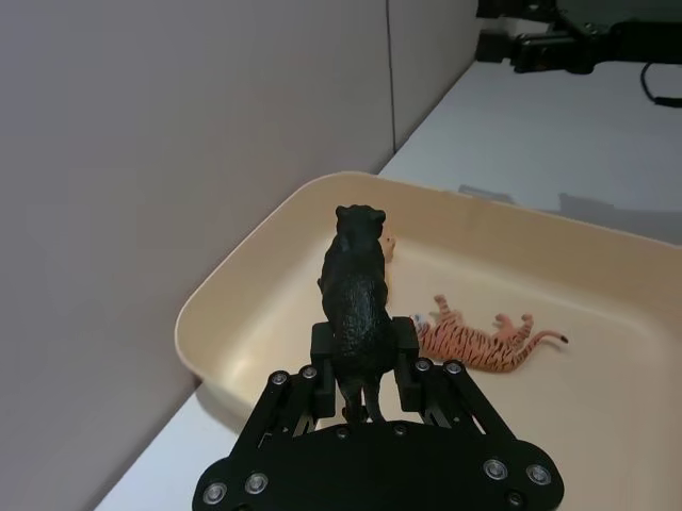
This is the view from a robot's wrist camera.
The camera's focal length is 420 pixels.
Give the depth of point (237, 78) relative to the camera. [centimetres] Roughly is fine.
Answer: 29 centimetres or so.
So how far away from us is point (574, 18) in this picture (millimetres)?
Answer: 266 millimetres.
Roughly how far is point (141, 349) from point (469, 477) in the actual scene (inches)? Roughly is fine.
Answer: Straight line: 10 inches.
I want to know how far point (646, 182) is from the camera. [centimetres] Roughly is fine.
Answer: The depth is 50 centimetres.
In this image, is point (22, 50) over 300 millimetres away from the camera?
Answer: No.
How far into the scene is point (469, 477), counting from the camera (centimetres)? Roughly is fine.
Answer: Estimated at 10 centimetres.
